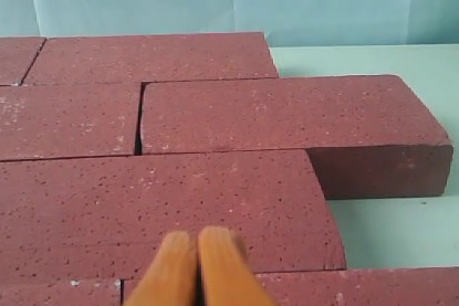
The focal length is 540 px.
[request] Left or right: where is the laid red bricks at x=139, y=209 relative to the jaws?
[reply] left
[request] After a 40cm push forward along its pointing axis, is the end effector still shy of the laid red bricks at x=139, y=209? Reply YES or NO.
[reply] NO.
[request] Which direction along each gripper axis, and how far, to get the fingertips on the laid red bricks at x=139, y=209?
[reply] 3.7cm to the left, 9.9cm down, 20.4cm forward.
